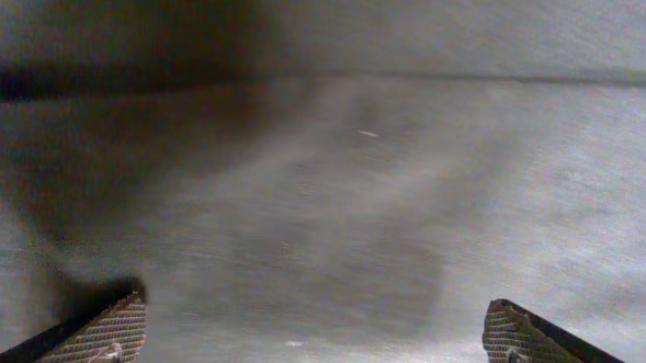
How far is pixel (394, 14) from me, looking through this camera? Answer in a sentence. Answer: The range from the camera to pixel (394, 14) is 9 centimetres.
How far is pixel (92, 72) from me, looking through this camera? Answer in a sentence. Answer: The range from the camera to pixel (92, 72) is 8 centimetres.
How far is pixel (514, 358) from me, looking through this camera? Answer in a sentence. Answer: The range from the camera to pixel (514, 358) is 8 centimetres.
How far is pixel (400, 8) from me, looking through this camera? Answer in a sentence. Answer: The range from the camera to pixel (400, 8) is 9 centimetres.
